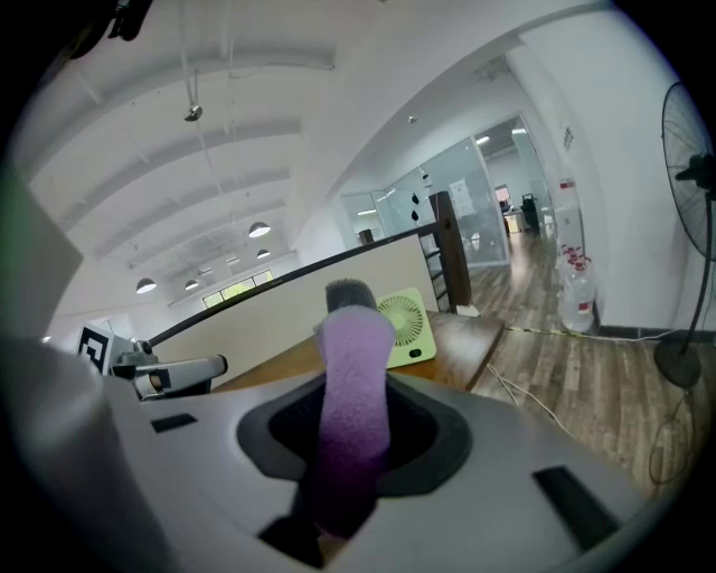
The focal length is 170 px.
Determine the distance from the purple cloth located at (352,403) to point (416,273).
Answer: 1.04 m
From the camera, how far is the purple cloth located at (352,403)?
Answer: 0.07 m
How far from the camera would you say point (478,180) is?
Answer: 2.29 m
